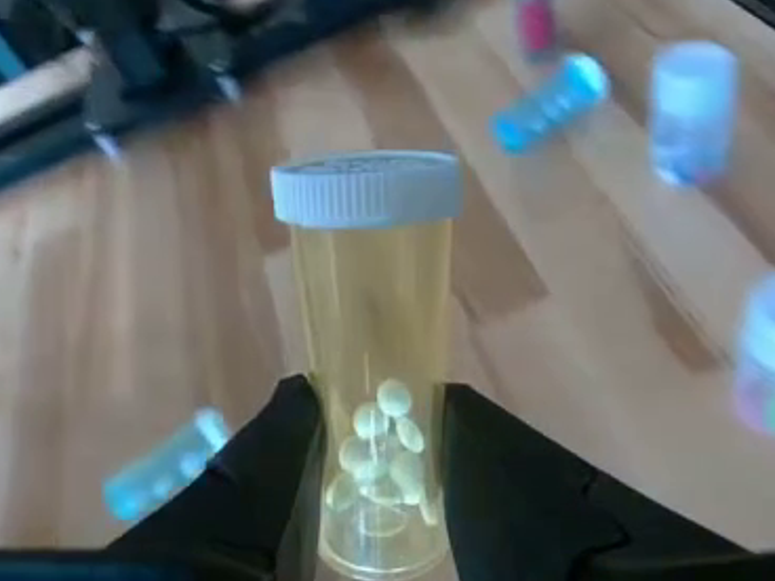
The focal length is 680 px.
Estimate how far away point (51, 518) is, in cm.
34.3
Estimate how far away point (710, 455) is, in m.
0.255
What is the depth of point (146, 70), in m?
0.519
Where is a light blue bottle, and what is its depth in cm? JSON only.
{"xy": [573, 91], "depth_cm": 38.2}
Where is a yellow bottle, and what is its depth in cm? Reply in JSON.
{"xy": [369, 205], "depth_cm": 9.7}
